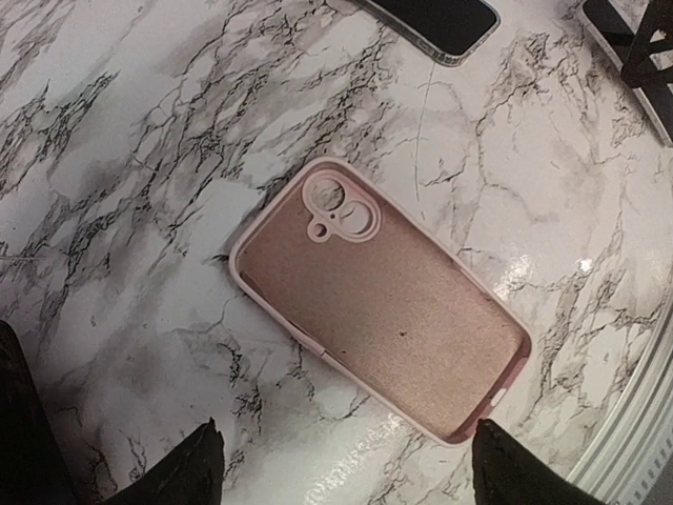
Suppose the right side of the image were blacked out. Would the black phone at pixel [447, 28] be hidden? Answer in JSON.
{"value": "yes"}
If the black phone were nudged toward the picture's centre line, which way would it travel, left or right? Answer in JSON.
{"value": "left"}
